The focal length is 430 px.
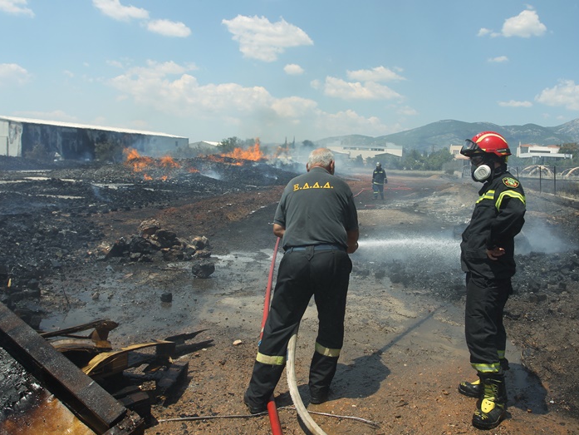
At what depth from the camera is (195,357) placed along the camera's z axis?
4027 mm

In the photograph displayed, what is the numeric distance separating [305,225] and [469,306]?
1.37m

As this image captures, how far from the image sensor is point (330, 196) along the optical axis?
3268 mm

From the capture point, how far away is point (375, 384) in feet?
11.8

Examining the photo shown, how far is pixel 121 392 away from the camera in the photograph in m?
2.74

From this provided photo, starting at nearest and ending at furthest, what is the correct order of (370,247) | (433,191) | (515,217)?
(515,217) < (370,247) < (433,191)

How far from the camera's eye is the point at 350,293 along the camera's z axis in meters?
6.20

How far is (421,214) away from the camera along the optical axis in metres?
13.9

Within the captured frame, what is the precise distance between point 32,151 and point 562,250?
43.6 m

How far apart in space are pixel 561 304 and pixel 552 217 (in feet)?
19.3

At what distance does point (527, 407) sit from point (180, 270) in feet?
18.0

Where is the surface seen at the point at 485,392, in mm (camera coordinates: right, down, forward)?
(1370, 1226, 3026)

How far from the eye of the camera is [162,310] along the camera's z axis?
542 centimetres

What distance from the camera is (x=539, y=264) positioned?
7346 mm

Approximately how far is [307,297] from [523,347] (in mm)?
2629

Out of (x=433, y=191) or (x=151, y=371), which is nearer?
(x=151, y=371)

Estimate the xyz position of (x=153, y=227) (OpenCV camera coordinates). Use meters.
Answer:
(-2.71, 0.20, 8.49)

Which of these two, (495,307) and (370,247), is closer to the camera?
(495,307)

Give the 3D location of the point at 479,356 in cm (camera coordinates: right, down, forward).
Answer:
(137, 100, 311)

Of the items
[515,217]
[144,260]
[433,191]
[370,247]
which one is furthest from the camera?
[433,191]

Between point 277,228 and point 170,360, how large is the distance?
152 cm

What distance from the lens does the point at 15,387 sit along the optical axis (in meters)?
2.23

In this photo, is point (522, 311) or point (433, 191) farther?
point (433, 191)
